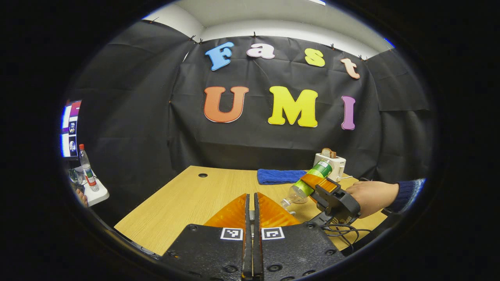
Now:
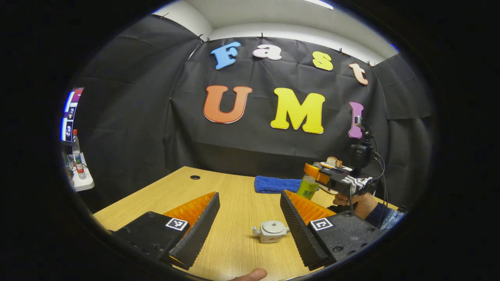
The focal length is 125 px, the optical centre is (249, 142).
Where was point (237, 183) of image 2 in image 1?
[241, 177]
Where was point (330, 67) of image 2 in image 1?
[322, 63]
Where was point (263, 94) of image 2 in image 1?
[259, 93]
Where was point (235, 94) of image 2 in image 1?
[233, 94]
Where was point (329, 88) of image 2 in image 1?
[321, 84]
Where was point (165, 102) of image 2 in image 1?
[165, 105]
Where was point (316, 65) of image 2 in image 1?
[308, 62]
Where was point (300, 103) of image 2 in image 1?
[295, 99]
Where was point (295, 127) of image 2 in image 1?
[291, 122]
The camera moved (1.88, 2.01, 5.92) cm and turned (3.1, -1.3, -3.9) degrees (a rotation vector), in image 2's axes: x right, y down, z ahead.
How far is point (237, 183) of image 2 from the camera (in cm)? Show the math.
Same point in image 1: (241, 177)
Lens distortion: too large to triangulate
Depth by eye: about 58.8 cm
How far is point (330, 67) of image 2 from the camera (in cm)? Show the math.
Same point in image 1: (322, 63)
Lens distortion: too large to triangulate
Depth by eye: about 67.6 cm
